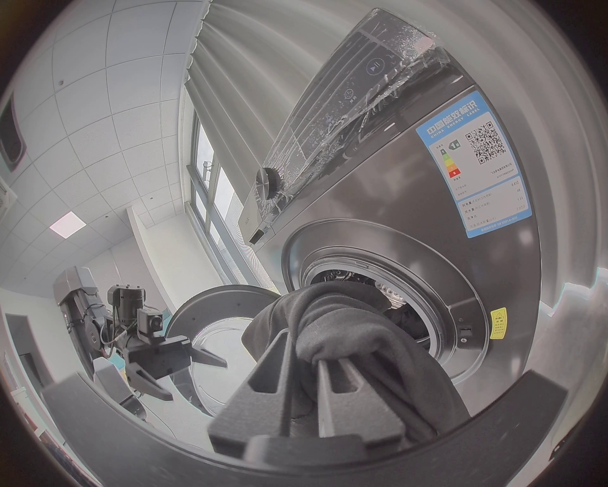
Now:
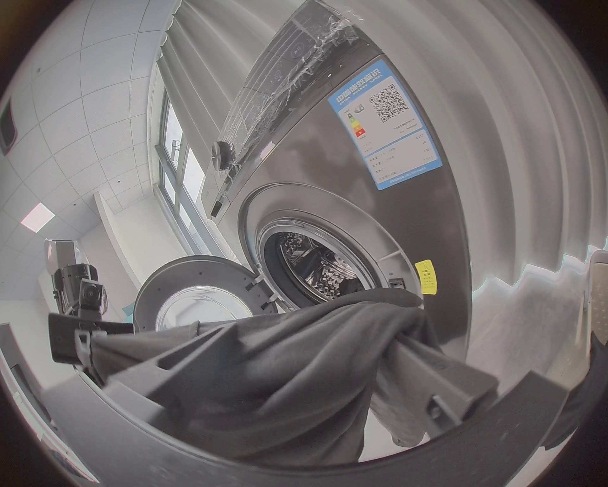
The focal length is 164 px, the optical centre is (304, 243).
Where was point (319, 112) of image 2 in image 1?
[403, 144]
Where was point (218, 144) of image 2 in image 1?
[265, 170]
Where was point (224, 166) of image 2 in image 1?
[273, 195]
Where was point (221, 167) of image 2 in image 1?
[269, 197]
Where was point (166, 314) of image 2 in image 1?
[201, 344]
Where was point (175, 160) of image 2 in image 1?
[206, 180]
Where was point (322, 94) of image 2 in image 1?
[408, 122]
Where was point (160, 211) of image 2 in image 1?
[191, 227]
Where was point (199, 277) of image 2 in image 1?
[237, 308]
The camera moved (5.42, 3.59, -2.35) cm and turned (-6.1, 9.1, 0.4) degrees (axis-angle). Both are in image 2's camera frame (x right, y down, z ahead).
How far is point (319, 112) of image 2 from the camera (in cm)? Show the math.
In image 1: (403, 144)
Lens distortion: too large to triangulate
Depth ~ 14.5 cm
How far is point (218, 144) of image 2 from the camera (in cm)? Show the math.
In image 1: (265, 170)
Lens distortion: too large to triangulate
Depth ~ 25.7 cm
